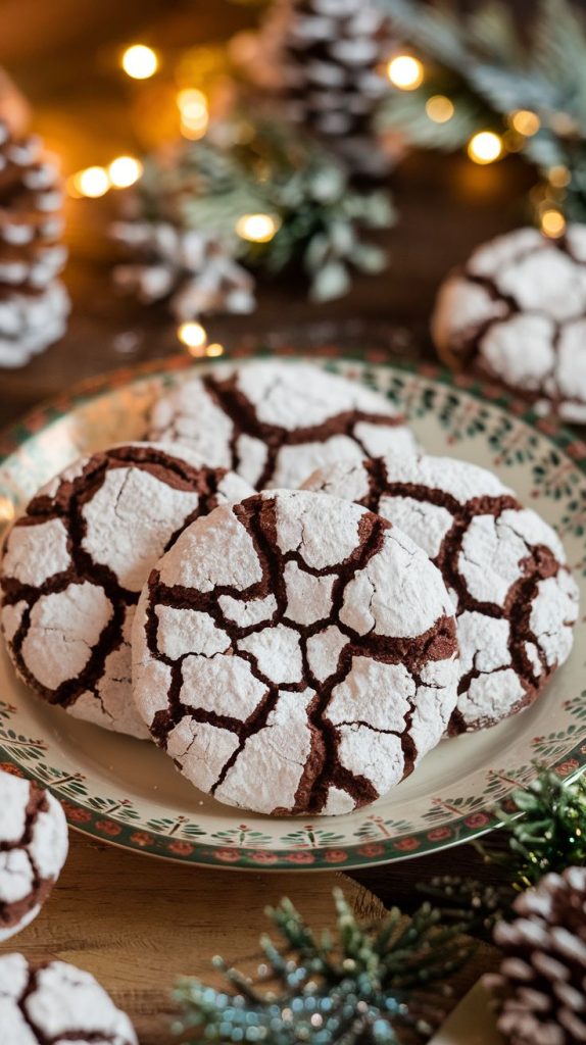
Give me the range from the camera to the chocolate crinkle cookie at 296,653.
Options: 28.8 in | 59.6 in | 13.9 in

13.9 in

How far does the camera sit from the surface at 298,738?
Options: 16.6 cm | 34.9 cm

34.9 cm

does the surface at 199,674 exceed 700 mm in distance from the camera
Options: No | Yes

No

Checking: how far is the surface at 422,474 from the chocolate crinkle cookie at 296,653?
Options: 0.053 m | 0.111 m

0.053 m

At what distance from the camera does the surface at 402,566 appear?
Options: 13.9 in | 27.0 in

13.9 in

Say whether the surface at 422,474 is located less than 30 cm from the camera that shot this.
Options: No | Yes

No

